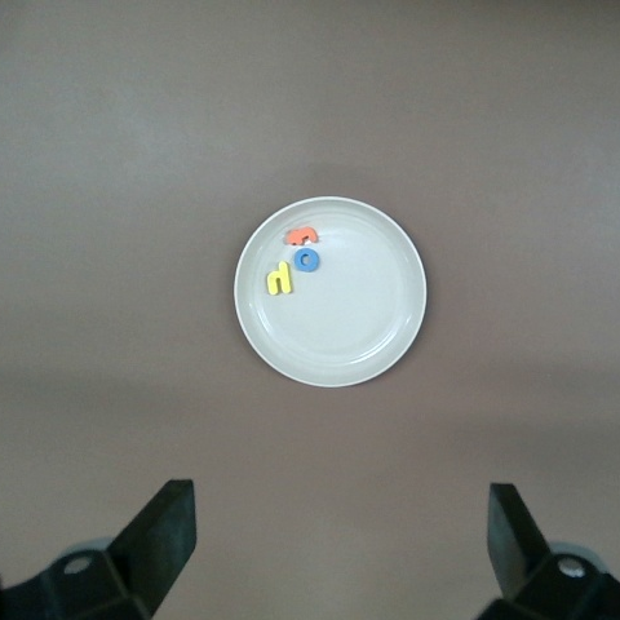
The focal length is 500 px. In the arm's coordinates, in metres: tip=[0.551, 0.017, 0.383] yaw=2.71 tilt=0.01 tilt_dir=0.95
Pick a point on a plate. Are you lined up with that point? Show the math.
Plate: pixel (345, 322)
Going straight down, the gripper lands at: (366, 322)
Error right in the image ≈ -0.023 m
Error up in the image ≈ 0.002 m
Image right, in the arm's axes = (cos(yaw), sin(yaw)) = (cos(2.71), sin(2.71)) = (-0.908, 0.418)
Image up, in the arm's axes = (-sin(yaw), cos(yaw)) = (-0.418, -0.908)
Move = error right * image right + error up * image up = -0.023 * (-0.908, 0.418) + 0.002 * (-0.418, -0.908) = (0.020, -0.011) m
Target = tip + move = (0.551, 0.017) + (0.020, -0.011) = (0.571, 0.006) m
Length of the move = sqrt(0.020^2 + (-0.011)^2) = 0.023 m
Lined up (within 0.02 m)? 0.023 >= 0.02, so no
